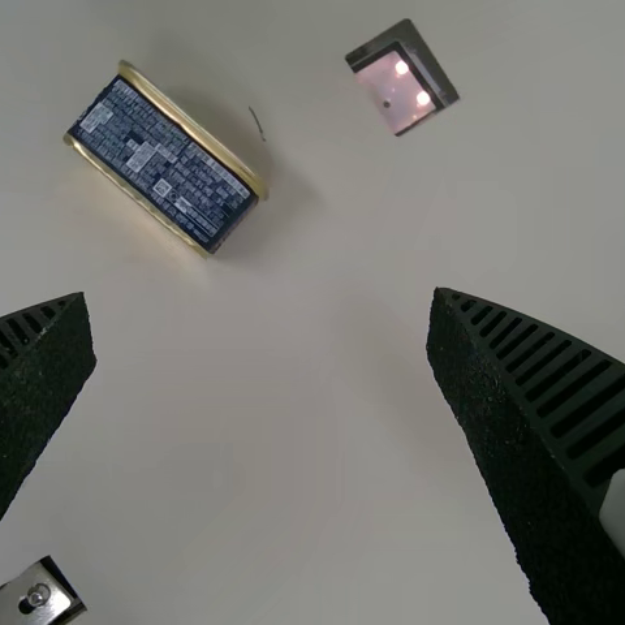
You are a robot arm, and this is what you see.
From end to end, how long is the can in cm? 9.3cm.
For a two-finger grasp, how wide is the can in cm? 4.9cm.
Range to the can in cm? 25.3cm.
